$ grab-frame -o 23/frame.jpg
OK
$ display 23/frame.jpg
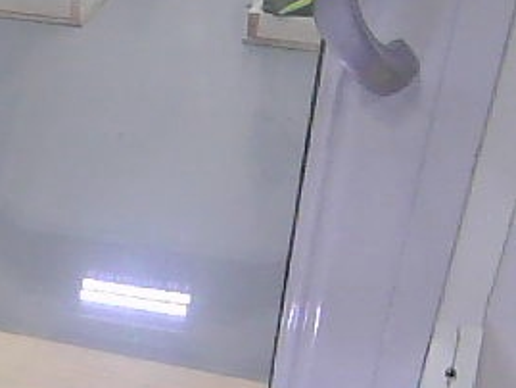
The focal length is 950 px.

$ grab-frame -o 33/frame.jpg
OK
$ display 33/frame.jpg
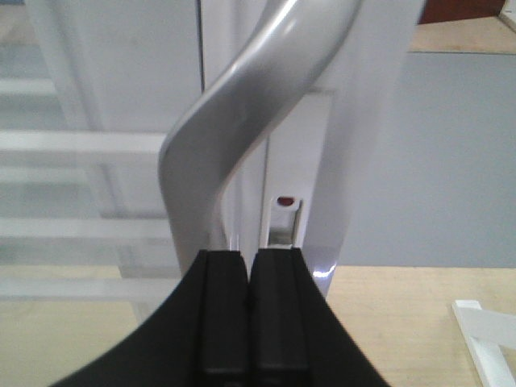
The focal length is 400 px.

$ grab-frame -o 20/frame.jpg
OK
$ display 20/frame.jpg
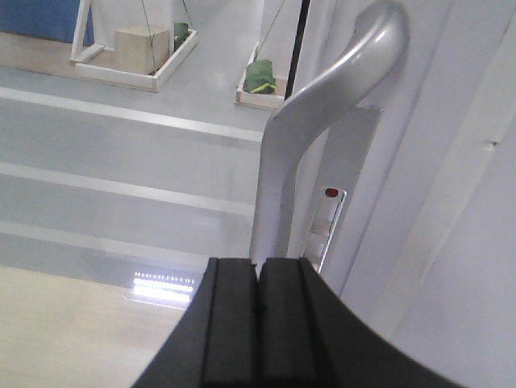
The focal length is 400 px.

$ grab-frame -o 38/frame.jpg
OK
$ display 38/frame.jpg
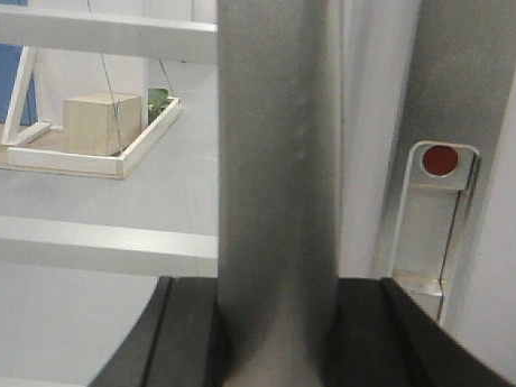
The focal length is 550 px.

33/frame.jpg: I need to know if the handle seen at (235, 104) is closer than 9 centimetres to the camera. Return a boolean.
false
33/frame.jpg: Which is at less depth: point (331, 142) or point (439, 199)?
point (331, 142)
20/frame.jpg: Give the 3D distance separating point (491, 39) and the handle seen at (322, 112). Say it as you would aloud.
ten centimetres
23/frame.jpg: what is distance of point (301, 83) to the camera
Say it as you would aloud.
sixty-five centimetres
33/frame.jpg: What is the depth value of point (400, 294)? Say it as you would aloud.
one hundred twenty-four centimetres
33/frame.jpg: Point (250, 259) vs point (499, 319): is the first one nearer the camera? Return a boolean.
true
